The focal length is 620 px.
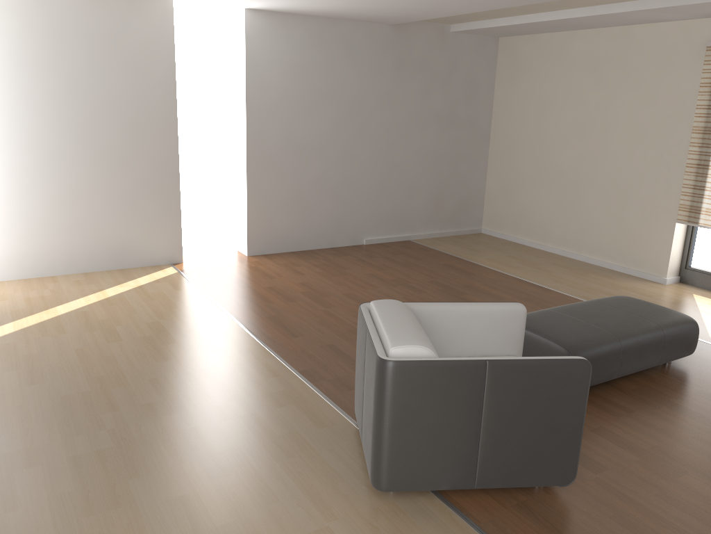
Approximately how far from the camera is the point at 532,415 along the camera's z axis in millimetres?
2612

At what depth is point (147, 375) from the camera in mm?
3775

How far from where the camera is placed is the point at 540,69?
728 cm

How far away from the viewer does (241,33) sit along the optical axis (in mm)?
6178

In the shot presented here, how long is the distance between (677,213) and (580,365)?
13.8 feet

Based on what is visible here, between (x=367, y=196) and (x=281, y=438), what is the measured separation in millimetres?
4558

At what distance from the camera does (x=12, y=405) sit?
3.36 m

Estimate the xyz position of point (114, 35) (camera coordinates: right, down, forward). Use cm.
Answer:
(-216, -207, 551)

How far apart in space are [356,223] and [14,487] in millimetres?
5118

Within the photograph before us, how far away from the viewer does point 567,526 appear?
2548 mm

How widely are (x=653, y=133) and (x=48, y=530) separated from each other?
20.0 ft

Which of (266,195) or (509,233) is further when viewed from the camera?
(509,233)

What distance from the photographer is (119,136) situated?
5732mm

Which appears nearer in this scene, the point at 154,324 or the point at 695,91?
the point at 154,324

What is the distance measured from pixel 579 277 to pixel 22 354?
508 cm

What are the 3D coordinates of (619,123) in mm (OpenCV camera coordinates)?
(2770, -1507, 6472)

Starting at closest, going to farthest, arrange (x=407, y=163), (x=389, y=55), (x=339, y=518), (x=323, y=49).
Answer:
(x=339, y=518) → (x=323, y=49) → (x=389, y=55) → (x=407, y=163)

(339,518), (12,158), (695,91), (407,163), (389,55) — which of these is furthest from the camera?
(407,163)

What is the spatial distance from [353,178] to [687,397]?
437cm

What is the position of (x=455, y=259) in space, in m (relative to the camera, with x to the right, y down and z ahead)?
(1.13, -0.09, 6.92)

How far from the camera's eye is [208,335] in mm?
4439

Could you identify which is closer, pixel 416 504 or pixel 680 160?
pixel 416 504

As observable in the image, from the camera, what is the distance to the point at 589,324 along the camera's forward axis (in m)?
3.92
